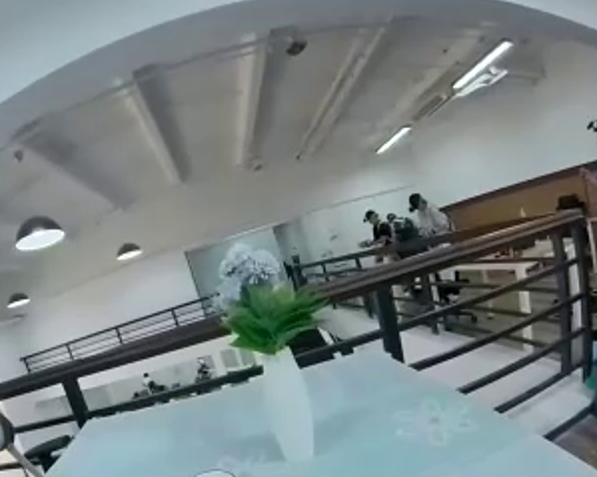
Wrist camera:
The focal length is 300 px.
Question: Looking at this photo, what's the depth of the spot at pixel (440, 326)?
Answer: I'd estimate 315 cm.

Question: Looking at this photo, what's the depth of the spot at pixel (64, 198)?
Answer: I'd estimate 374 cm.

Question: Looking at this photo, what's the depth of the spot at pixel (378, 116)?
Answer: I'd estimate 580 cm.

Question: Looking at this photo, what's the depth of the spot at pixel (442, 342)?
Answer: I'd estimate 290 cm.

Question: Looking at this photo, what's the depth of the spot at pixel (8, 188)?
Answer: I'd estimate 277 cm.

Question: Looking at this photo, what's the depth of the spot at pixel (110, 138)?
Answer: I'd estimate 352 cm.

